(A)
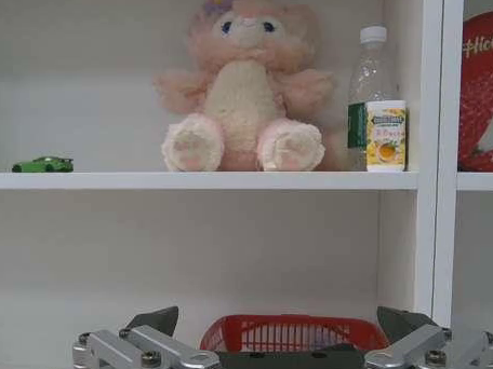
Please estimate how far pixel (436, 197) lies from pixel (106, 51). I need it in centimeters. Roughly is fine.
57
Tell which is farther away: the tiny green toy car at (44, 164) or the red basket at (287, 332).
red basket
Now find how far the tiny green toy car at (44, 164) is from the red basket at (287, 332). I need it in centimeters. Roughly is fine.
44
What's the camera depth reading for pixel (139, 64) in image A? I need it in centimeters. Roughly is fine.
72
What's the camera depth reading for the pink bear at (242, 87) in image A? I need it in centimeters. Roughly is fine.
57
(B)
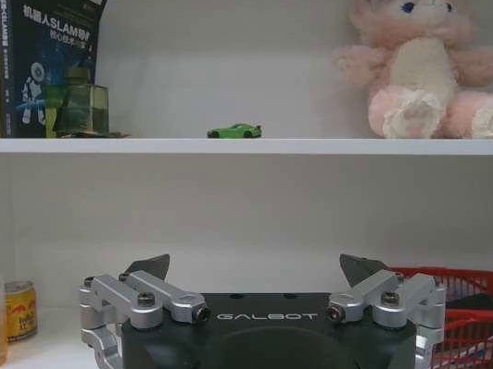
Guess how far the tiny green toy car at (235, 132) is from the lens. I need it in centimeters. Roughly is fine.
54
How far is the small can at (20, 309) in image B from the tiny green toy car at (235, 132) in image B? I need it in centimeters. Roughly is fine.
48
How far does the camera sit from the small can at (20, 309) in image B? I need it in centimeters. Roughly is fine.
61
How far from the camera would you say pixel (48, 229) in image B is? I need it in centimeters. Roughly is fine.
74
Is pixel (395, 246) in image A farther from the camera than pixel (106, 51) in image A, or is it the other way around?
pixel (106, 51) in image A
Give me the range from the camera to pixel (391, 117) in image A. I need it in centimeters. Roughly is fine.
47
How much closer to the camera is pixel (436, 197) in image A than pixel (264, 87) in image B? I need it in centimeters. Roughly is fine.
24
